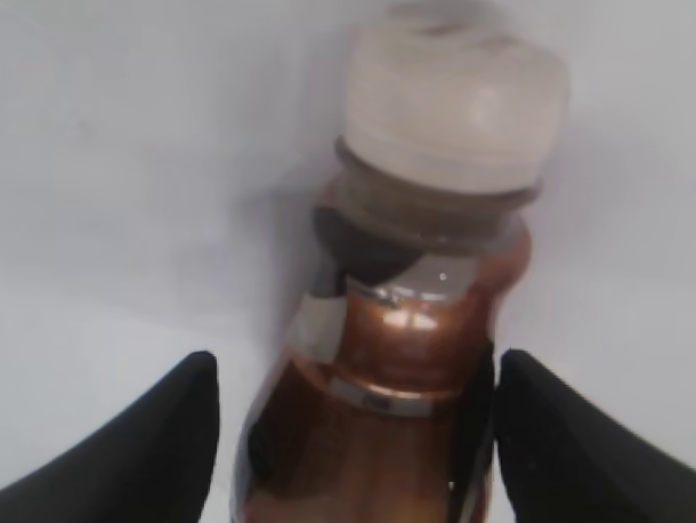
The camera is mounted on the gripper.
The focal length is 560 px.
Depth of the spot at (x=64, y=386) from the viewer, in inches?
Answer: That's 6.6 inches.
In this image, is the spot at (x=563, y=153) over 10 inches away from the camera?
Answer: nope
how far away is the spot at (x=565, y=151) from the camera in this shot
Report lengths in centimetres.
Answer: Close to 11.3 centimetres.
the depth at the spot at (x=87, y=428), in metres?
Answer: Roughly 0.180 metres.
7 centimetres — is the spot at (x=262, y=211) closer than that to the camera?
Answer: nope
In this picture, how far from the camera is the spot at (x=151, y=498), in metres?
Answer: I'd estimate 0.084 metres.
